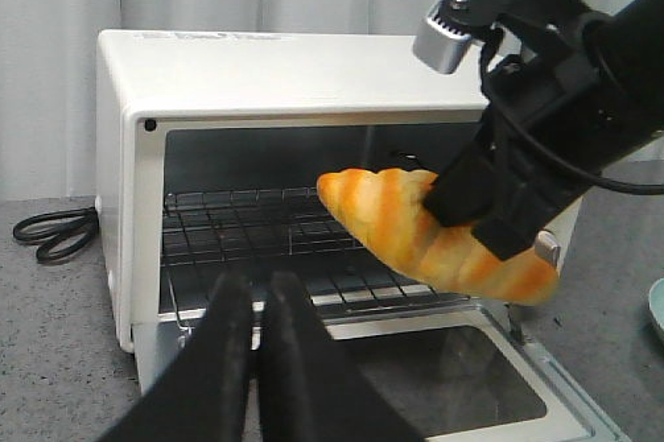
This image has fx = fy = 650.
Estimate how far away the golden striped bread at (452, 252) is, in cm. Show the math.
True size ≈ 13.2 cm
Opposite edges: (346, 170), (519, 303)
Size in pixels = √((519 - 346)² + (303 - 170)²) = 218 px
Distance = focal length · true size / size in pixels = 650 · 13.2 / 218 = 39.4 cm
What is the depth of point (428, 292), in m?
0.514
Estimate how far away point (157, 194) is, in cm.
40.9
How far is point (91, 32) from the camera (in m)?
0.638
